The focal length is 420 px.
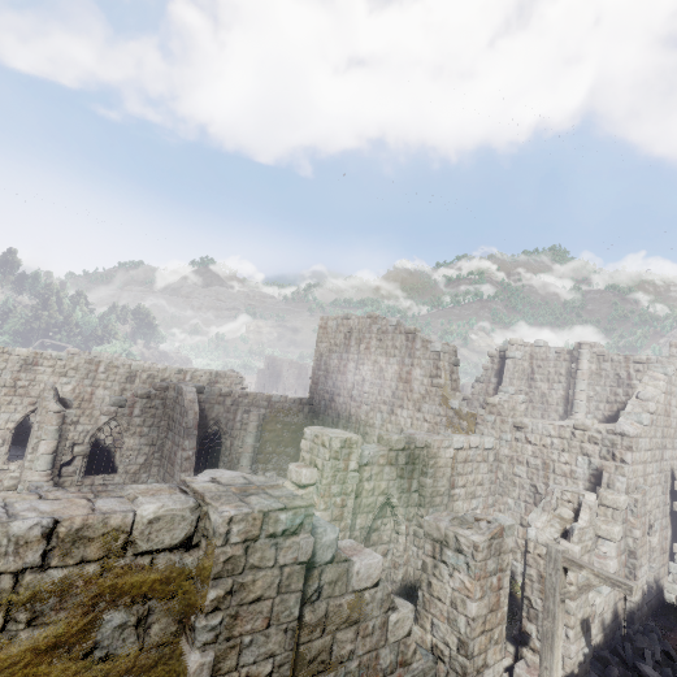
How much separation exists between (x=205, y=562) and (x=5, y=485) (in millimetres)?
20001

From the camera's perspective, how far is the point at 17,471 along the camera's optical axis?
74.6ft

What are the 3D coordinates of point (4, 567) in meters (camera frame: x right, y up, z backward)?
(-2.86, -1.97, -3.92)

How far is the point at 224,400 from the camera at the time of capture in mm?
25467

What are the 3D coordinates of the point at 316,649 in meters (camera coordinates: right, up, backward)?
(-0.27, -4.25, -5.99)

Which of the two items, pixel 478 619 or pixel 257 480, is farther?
pixel 478 619

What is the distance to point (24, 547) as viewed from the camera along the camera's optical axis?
399cm

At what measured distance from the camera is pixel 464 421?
66.7ft

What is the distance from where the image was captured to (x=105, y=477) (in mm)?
22026

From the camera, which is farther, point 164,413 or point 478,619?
point 164,413

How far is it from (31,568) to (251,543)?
2.00m

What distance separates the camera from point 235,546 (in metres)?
4.84

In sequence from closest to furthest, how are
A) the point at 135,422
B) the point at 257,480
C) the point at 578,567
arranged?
the point at 257,480, the point at 578,567, the point at 135,422

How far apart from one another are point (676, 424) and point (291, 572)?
69.9 feet

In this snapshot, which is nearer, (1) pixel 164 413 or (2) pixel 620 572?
(2) pixel 620 572

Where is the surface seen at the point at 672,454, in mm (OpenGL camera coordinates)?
(15318, -5336, -18439)

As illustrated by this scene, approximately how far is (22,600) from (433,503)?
1301cm

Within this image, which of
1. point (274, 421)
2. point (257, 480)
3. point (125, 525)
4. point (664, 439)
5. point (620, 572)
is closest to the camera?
point (125, 525)

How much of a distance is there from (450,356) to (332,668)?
1831cm

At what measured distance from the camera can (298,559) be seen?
5.33 m

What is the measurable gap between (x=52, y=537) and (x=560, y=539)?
467 inches

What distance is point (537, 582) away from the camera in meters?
11.3

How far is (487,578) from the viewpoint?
8.14 metres
